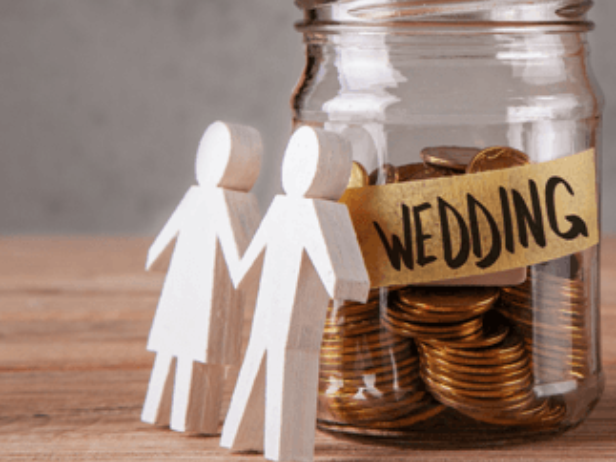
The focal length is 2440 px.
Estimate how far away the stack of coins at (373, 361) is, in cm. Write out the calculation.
Opposite edges: (378, 293), (378, 429)
Actual size ≈ 3.0 cm
Size in pixels = 429 − 293 = 136 px
Depth = focal length × actual size / size in pixels = 2440 × 3.0 / 136 = 53.8 cm
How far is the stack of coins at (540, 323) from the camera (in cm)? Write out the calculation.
Opposite edges: (543, 271), (543, 395)
Actual size ≈ 2.7 cm
Size in pixels = 395 − 271 = 124 px
Depth = focal length × actual size / size in pixels = 2440 × 2.7 / 124 = 53.1 cm
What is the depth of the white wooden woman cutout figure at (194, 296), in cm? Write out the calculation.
Opposite edges: (220, 121), (180, 432)
Actual size ≈ 7.0 cm
Size in pixels = √((220 − 180)² + (432 − 121)²) = 314 px
Depth = focal length × actual size / size in pixels = 2440 × 7.0 / 314 = 54.4 cm
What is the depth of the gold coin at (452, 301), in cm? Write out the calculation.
Opposite edges: (394, 302), (495, 302)
Actual size ≈ 2.2 cm
Size in pixels = 495 − 394 = 101 px
Depth = focal length × actual size / size in pixels = 2440 × 2.2 / 101 = 53.1 cm
